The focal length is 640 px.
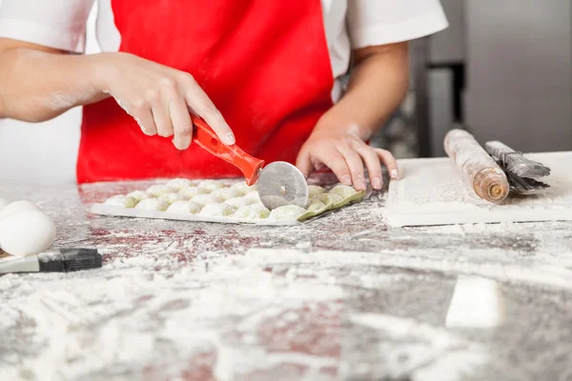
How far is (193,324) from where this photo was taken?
21.4 inches

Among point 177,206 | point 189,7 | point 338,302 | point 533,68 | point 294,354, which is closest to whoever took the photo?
point 294,354

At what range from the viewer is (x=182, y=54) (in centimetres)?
134

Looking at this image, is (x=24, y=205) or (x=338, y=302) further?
(x=24, y=205)

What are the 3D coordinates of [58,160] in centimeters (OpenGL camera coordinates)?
(-64, 8, -179)

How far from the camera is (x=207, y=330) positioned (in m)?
0.53

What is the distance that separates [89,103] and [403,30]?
72cm

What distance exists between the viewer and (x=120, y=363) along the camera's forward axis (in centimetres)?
48

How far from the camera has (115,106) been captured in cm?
141

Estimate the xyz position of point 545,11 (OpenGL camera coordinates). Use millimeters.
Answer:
(1216, 837, -2998)

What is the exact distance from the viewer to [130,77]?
3.64 feet

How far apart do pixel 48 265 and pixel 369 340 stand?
16.0 inches

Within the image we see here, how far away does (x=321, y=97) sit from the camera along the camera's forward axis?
141 centimetres

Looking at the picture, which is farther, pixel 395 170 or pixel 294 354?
pixel 395 170

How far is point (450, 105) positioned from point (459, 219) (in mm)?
2356

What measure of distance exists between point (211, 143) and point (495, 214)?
0.47 meters

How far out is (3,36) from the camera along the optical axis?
4.39ft

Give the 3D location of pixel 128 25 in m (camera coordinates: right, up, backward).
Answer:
(-0.34, 0.35, -1.37)

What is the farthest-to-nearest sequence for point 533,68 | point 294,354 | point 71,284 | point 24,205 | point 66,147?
point 533,68, point 66,147, point 24,205, point 71,284, point 294,354

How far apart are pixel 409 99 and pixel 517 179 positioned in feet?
7.05

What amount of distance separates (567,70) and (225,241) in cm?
267

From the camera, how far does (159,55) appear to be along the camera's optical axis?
1357 mm

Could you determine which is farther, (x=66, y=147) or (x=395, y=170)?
(x=66, y=147)
